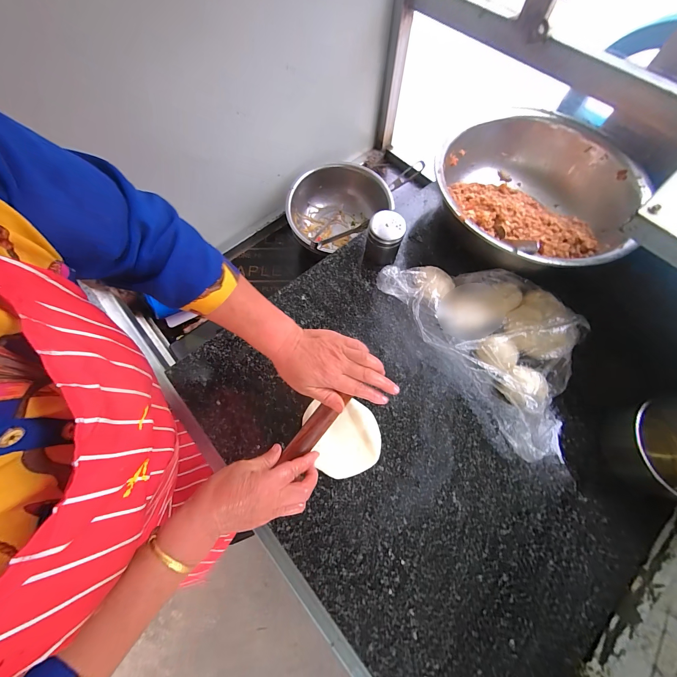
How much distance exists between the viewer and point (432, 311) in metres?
0.483

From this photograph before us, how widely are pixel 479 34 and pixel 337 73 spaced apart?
36.1cm

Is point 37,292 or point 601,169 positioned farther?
point 601,169

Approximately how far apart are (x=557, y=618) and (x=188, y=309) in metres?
0.590

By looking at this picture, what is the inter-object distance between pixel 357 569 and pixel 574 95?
0.871 meters

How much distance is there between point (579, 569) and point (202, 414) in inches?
22.11

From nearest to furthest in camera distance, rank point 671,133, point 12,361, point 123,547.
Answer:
point 12,361 < point 123,547 < point 671,133

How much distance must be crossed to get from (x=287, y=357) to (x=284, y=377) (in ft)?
0.084

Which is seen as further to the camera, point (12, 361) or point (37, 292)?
point (37, 292)

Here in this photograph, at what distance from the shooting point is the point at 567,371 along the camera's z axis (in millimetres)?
445

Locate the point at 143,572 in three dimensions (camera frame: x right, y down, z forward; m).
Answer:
(-0.182, 0.219, 0.272)

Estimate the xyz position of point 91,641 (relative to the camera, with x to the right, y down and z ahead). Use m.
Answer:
(-0.198, 0.243, 0.234)

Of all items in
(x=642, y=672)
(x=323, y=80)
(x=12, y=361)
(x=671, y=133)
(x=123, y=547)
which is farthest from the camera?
(x=323, y=80)

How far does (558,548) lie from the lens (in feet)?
1.281

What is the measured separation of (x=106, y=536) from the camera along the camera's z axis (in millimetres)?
225

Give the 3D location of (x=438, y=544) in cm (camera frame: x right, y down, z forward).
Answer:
(13.5, 27.7, 39.1)

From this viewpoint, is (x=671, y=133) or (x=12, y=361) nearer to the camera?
(x=12, y=361)

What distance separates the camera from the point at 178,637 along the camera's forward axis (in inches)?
37.32

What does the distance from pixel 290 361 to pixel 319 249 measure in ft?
1.292

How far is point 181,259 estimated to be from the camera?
30.7 centimetres

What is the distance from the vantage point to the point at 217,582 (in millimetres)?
1007

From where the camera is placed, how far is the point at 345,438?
0.428m

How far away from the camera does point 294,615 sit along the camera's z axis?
965 millimetres
